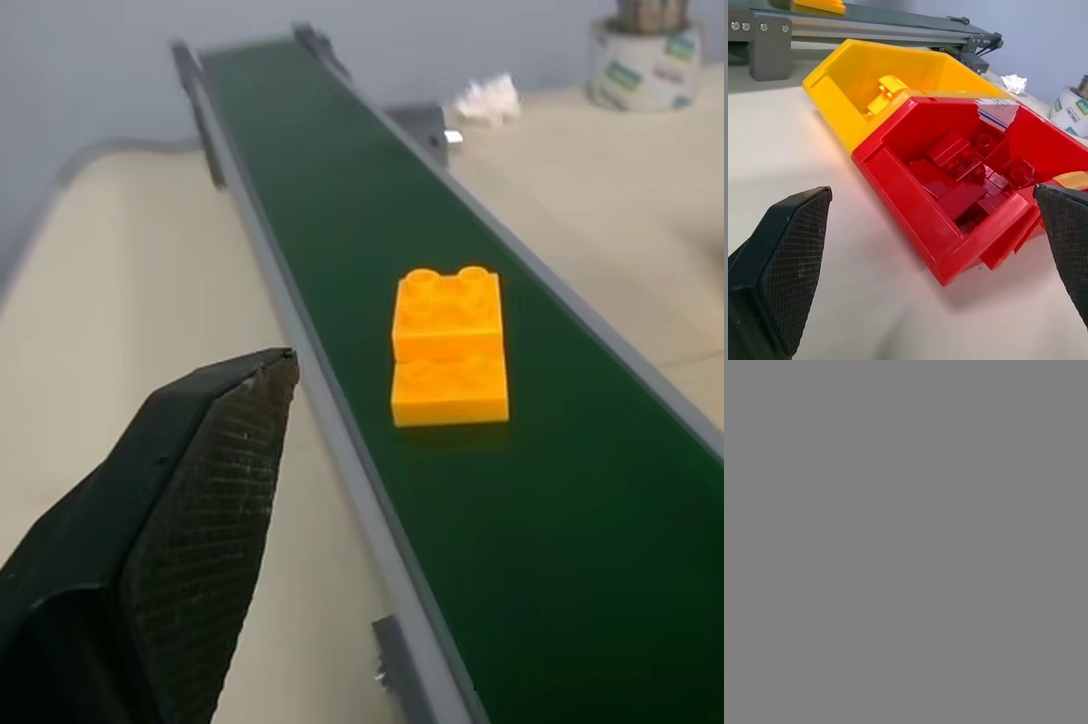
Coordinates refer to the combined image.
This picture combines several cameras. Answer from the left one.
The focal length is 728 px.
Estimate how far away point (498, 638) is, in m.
0.13
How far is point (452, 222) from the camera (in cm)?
28.5
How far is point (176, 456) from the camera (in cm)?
6.8
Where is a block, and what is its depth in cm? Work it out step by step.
Position in the image: (450, 344)
Endpoints: (392, 349), (503, 343)
Size in the image = sqrt((503 - 392)^2 + (349 - 343)^2) = 111 px
Actual size: about 2.9 cm
Distance from the camera = focal length * actual size / size in the image = 728 * 2.9 / 111 = 19.0 cm
